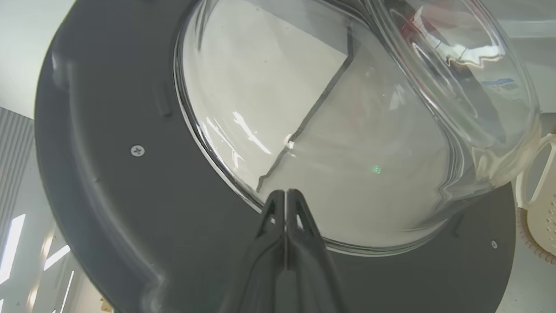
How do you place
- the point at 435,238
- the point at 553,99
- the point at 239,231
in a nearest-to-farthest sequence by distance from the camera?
1. the point at 239,231
2. the point at 435,238
3. the point at 553,99

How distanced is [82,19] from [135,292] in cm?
20.1

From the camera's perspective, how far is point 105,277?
5.55 inches

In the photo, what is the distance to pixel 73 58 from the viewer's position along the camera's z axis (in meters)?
0.180

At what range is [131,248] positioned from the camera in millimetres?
141

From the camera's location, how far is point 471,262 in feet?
0.644

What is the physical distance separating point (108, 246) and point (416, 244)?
199 mm

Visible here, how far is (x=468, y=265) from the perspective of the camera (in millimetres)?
194

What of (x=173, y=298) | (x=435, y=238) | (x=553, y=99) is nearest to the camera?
(x=173, y=298)

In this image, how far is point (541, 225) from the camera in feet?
1.077

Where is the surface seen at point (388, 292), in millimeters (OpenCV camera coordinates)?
(70, 86, 164)

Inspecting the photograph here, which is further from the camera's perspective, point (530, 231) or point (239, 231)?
point (530, 231)

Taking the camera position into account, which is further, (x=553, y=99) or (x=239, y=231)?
(x=553, y=99)

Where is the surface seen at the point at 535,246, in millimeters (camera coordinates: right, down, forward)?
(324, 113, 317)

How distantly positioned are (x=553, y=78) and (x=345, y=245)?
0.419m

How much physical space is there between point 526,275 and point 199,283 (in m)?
0.520

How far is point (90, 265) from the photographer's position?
14.2 centimetres

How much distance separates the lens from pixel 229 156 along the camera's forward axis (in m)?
0.170

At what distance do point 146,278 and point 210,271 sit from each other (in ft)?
0.111

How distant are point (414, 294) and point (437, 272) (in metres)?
0.029

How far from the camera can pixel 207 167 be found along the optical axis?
0.561ft

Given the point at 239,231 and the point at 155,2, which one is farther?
the point at 155,2

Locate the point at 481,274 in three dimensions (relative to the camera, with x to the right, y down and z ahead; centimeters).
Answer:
(15.5, 9.0, 19.5)
